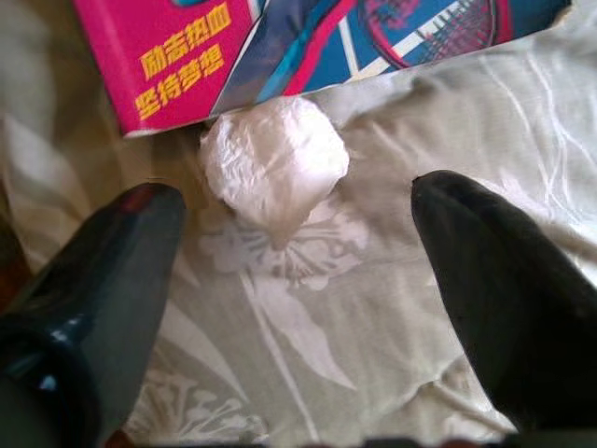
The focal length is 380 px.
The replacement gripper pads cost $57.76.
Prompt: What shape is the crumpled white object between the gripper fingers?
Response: It is roundish at the top and narrows to a point at the bottom.

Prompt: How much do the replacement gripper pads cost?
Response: The replacement gripper pads cost $57.76.

Prompt: Can you tell if the point at (358, 111) is closer to the camera than the crumpled white paper wad located at (272, 161)? Return JSON.
Response: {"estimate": false}

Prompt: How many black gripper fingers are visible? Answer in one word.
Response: Two

Prompt: What is the depth value of the point at (267, 416)? Use metres. Return JSON.
Response: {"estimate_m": 0.163}

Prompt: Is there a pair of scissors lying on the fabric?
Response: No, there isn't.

